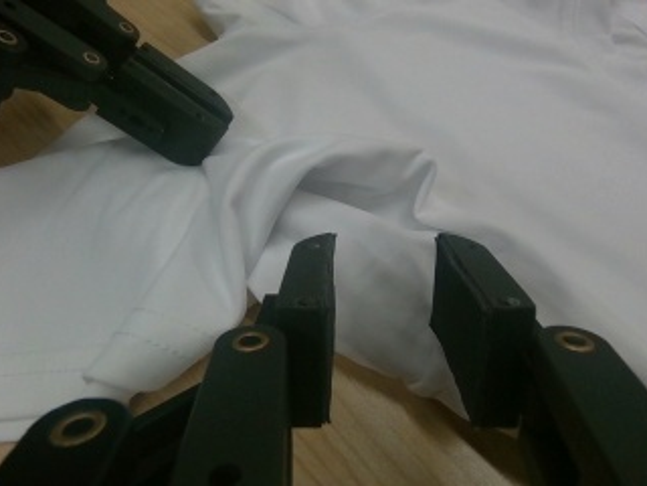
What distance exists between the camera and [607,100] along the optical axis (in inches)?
7.04

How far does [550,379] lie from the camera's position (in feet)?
0.21

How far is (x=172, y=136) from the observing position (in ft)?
0.57

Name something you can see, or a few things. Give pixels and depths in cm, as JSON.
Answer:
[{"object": "T-shirt", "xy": [528, 122], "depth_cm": 17.7}]

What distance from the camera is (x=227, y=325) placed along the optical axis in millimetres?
121

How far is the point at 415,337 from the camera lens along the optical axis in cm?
10.8

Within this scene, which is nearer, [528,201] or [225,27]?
[528,201]

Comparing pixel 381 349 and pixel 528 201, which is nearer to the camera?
pixel 381 349

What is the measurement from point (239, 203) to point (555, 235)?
0.11 meters

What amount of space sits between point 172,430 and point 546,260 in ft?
0.39

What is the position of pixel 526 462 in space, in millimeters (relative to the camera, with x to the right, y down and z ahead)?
(35, 38, 74)

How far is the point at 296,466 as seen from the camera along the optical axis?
0.12m

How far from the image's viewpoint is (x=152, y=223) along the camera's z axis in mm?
171

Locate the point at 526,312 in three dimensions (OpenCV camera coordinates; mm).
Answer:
(34, 12, 72)

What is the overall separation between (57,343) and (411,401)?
116 mm

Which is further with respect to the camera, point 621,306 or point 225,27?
point 225,27

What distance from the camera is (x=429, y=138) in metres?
0.18

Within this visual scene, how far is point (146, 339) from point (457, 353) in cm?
7.5
